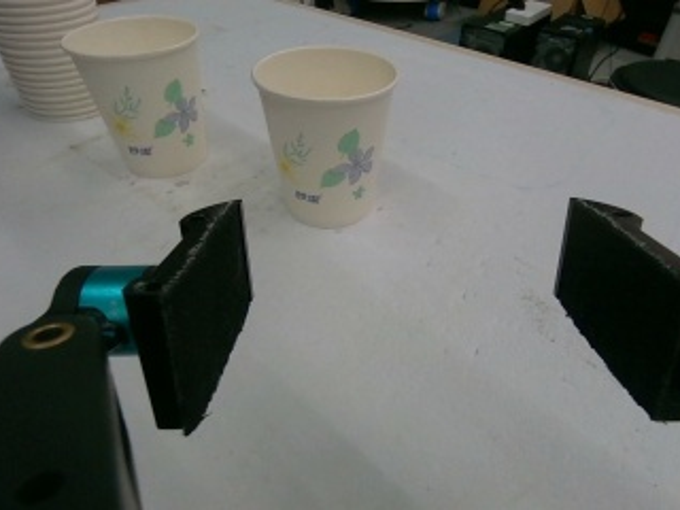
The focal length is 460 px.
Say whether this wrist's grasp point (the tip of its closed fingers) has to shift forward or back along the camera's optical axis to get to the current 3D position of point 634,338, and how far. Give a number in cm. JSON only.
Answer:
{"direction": "back", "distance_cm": 3.1}

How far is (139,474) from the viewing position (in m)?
0.164

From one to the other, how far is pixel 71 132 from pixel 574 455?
376 mm

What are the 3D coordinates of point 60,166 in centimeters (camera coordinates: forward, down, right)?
(31.5, -5.8, -18.4)

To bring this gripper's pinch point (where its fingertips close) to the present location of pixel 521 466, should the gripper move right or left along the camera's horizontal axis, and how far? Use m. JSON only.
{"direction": "right", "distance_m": 0.050}

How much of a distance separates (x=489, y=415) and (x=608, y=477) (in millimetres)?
45

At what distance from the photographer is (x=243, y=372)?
19.5cm

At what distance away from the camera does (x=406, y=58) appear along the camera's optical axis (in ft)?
1.540

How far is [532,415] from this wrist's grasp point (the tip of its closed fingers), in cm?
10.6

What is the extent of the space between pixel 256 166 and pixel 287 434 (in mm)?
192

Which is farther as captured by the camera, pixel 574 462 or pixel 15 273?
pixel 15 273

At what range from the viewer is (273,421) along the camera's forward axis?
0.585ft

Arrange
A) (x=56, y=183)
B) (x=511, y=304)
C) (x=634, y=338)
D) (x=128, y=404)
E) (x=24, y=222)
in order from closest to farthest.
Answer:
(x=634, y=338)
(x=128, y=404)
(x=511, y=304)
(x=24, y=222)
(x=56, y=183)

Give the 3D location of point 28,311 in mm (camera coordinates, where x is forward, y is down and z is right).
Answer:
(221, 26, -144)

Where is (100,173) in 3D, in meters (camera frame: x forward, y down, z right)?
(0.309, -0.053, -0.155)

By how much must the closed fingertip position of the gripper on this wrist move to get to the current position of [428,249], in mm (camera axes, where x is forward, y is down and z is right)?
(138, -9, 33)

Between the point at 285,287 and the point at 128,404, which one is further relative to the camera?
the point at 285,287

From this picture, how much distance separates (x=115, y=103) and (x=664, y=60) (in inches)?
50.85

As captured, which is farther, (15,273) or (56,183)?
(56,183)

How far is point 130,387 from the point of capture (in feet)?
0.624

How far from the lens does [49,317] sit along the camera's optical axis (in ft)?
0.248

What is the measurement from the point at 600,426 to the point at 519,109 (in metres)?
0.285

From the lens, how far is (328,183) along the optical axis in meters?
0.241

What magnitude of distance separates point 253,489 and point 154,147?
20.9 cm

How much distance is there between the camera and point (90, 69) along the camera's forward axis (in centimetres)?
25.1

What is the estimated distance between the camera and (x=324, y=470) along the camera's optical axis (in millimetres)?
164

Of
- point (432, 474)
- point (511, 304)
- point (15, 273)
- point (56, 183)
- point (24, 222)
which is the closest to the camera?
point (432, 474)
